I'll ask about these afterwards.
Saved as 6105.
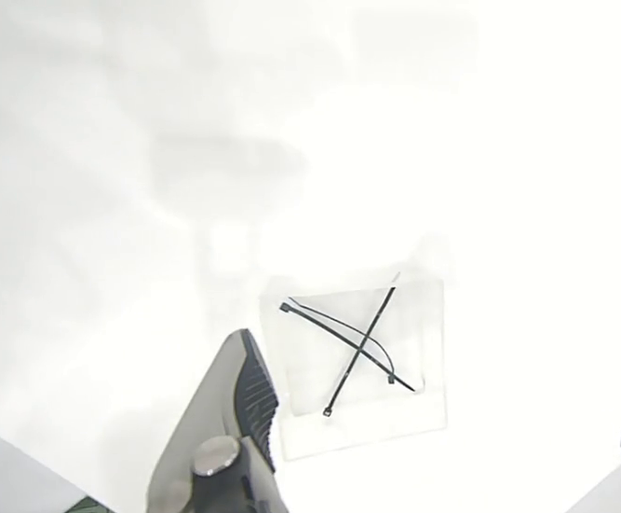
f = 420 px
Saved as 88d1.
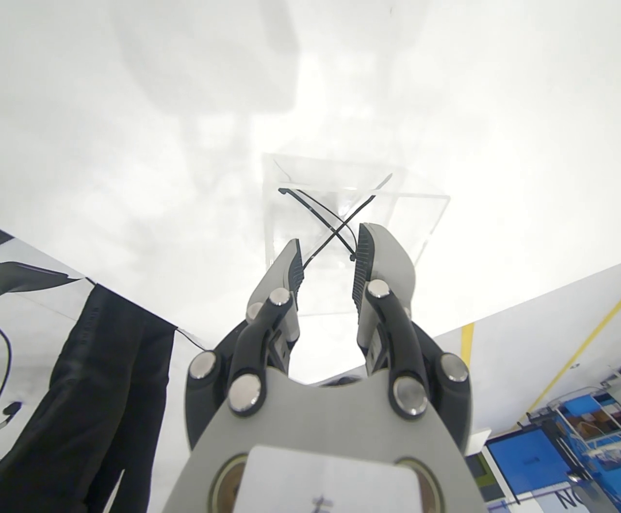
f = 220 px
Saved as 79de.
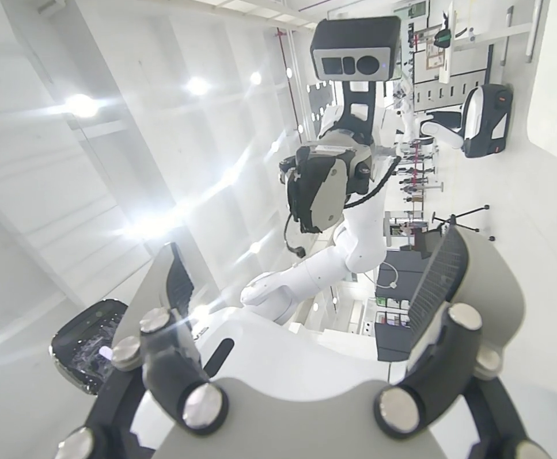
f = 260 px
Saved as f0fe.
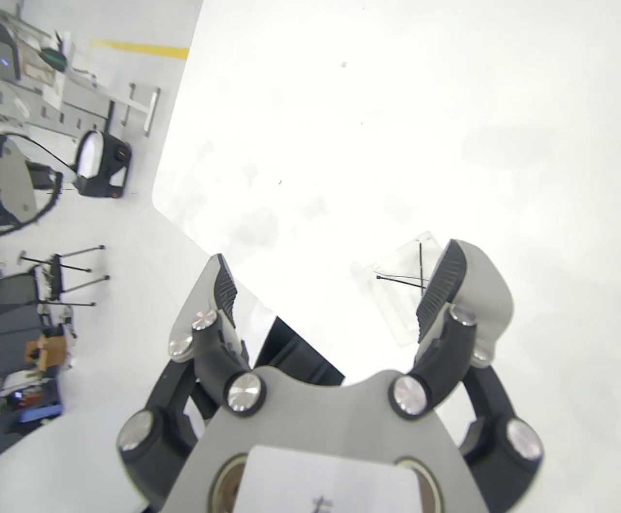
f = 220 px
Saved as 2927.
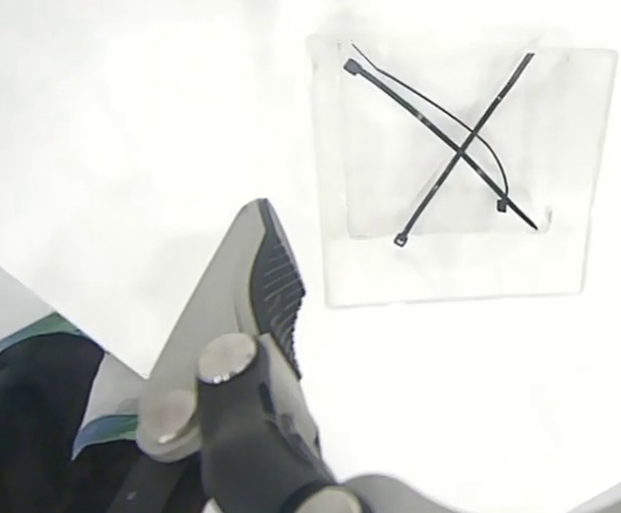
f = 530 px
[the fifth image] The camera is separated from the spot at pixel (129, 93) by 214 millimetres.
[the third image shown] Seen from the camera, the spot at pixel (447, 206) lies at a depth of 4462 millimetres.
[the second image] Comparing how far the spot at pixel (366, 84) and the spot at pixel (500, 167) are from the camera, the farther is the spot at pixel (500, 167).
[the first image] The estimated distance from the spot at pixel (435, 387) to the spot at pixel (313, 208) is 141 millimetres.
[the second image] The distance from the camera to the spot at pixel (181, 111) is 107 millimetres.
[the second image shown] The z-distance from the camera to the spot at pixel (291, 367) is 280 millimetres.
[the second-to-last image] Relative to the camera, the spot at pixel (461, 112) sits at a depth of 250 millimetres.
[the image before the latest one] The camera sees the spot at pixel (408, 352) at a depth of 268 millimetres.
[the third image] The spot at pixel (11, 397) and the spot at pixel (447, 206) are 6341 millimetres apart.
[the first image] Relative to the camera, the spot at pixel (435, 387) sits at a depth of 268 millimetres.
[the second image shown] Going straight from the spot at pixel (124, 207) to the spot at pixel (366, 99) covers 153 millimetres.
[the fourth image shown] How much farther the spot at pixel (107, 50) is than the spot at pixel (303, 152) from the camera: 2461 millimetres.
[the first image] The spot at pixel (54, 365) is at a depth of 268 millimetres.
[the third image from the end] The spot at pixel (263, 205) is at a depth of 6187 millimetres.
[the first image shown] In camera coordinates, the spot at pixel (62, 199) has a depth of 255 millimetres.
